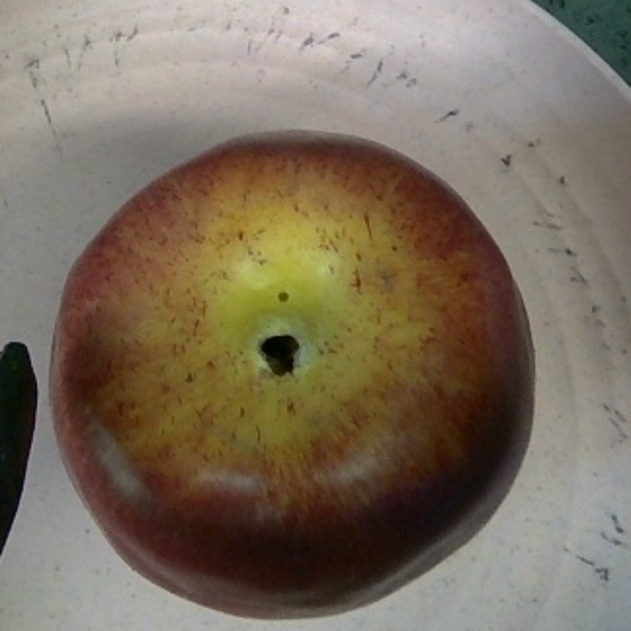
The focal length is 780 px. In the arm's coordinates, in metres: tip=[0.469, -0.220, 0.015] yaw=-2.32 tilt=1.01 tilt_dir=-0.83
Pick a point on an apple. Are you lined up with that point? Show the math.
Apple: at (292, 364)
Going straight down, the gripper lands at: (338, 378)
Error right in the picture ≈ -0.006 m
Error up in the picture ≈ 0.002 m
Picture right, in the arm's axes = (cos(yaw), sin(yaw)) = (cos(-2.32), sin(-2.32)) = (-0.681, -0.732)
Picture up, in the arm's axes = (-sin(yaw), cos(yaw)) = (0.732, -0.681)
Move = error right × picture right + error up × picture up = -0.006 × (-0.681, -0.732) + 0.002 × (0.732, -0.681) = (0.006, 0.003) m
Goal = tip + move = (0.469, -0.220) + (0.006, 0.003) = (0.475, -0.217) m
Length of the move = √(0.006² + 0.003²) = 0.007 m
Lined up (within 0.02 m)? 0.007 < 0.02, so yes
